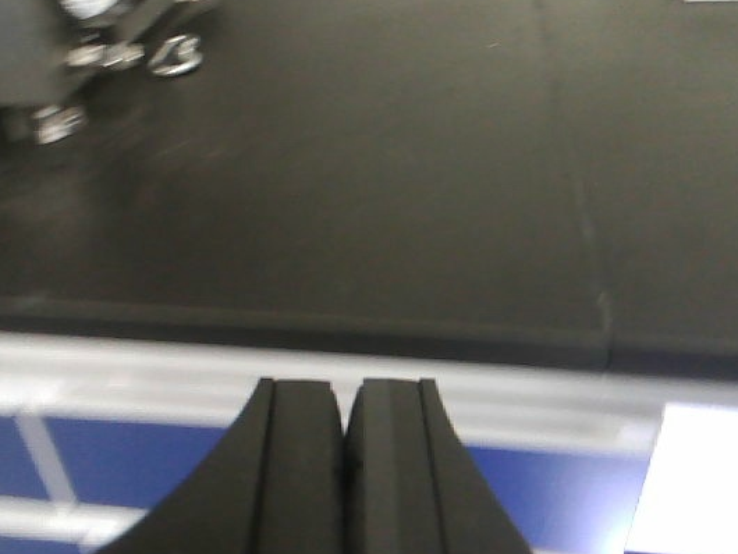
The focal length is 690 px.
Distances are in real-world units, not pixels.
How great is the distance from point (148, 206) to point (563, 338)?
0.268 meters

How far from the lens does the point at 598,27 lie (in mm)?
647

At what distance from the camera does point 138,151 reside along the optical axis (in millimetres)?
497

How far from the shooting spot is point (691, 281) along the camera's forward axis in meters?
0.364

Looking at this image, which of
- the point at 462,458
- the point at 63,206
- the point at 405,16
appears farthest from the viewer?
the point at 405,16

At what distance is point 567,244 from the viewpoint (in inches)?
15.36

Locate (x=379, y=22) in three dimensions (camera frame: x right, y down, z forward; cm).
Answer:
(1.1, -25.8, 69.0)

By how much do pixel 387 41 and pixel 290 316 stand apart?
1.273 ft

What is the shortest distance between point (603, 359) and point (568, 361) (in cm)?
1.6

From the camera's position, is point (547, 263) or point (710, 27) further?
point (710, 27)

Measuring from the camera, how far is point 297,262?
38.8cm

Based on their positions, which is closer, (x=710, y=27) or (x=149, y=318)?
(x=149, y=318)

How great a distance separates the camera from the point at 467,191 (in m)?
0.437

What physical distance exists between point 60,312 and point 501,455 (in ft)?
0.859

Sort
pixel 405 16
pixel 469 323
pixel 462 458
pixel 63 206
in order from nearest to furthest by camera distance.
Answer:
pixel 462 458
pixel 469 323
pixel 63 206
pixel 405 16

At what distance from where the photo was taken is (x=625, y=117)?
503mm

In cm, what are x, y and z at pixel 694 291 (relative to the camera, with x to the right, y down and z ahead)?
(16.6, 0.7, 35.8)

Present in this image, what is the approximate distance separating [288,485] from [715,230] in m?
0.373

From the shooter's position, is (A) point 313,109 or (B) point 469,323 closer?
(B) point 469,323

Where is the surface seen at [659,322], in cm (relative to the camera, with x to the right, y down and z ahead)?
(14.1, 2.2, 34.2)

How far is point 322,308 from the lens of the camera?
14.07 inches

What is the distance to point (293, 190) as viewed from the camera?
1.463 ft

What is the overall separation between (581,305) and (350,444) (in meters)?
0.274
